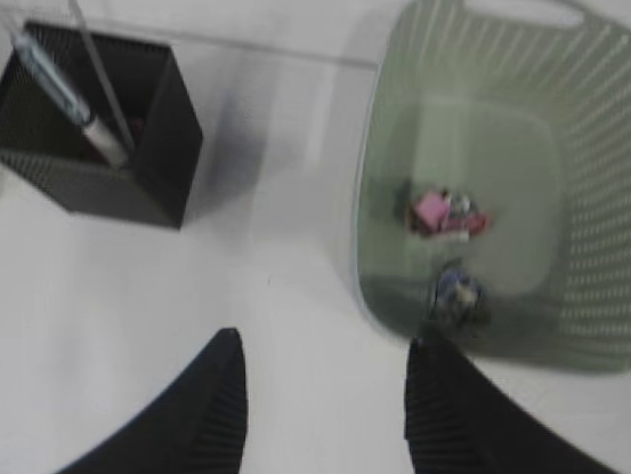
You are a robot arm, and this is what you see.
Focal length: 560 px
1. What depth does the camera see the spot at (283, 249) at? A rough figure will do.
36 cm
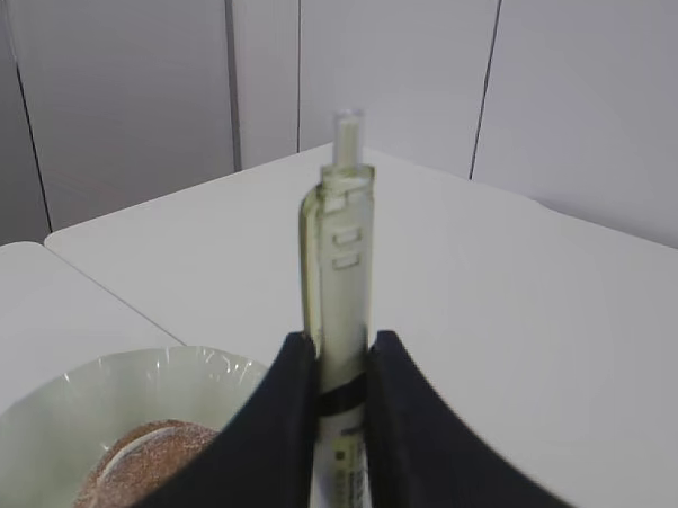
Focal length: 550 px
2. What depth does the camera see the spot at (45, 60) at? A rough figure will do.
102 cm
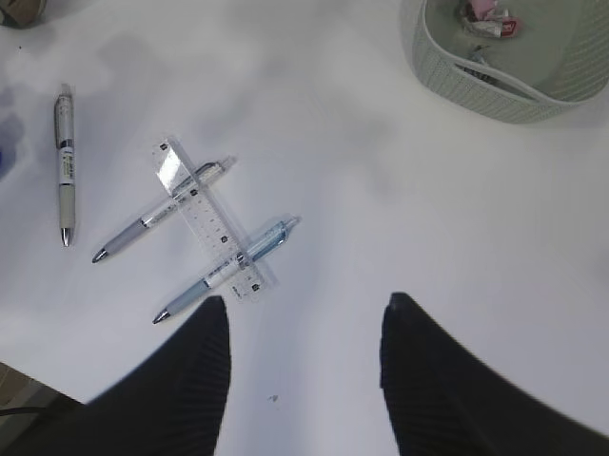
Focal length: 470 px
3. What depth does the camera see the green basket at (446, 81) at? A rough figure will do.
39 cm
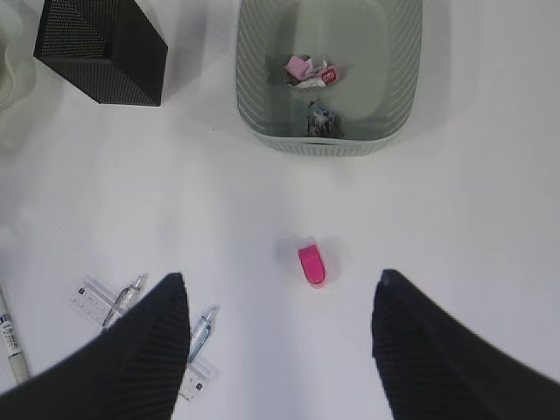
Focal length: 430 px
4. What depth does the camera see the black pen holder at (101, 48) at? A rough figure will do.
47 cm
